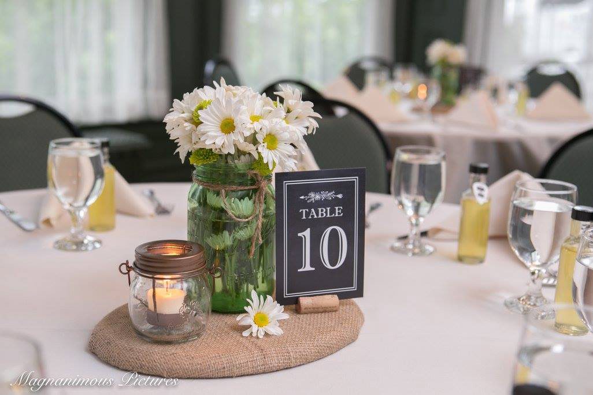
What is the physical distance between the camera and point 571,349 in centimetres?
42

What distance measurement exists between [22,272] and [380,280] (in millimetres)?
570

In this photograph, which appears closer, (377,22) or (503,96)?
(503,96)

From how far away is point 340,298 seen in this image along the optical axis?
3.12 feet

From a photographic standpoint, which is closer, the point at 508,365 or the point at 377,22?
the point at 508,365

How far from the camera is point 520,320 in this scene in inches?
37.6

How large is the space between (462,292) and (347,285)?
0.21 meters

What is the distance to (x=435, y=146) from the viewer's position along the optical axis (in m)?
2.73

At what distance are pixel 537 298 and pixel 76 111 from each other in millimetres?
3855

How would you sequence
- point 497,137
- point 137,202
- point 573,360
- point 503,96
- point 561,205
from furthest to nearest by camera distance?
point 503,96 → point 497,137 → point 137,202 → point 561,205 → point 573,360

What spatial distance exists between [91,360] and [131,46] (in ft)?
13.4

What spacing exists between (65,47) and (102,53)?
0.86 feet

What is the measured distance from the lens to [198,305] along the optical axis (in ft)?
2.58

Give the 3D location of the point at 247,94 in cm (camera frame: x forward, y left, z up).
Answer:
(86, 6, 13)

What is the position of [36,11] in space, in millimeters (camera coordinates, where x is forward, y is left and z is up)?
(4031, 1557, 1114)

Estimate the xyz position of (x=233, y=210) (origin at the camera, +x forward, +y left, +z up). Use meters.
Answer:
(0.86, 0.08, -0.02)

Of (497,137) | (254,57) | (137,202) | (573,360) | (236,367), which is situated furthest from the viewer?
(254,57)

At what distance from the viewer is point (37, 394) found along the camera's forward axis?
1.25 feet

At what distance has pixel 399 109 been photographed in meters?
3.09

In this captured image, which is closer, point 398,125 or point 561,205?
point 561,205

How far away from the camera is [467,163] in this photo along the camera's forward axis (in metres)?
2.73

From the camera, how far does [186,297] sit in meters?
0.77

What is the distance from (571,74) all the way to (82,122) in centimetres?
311
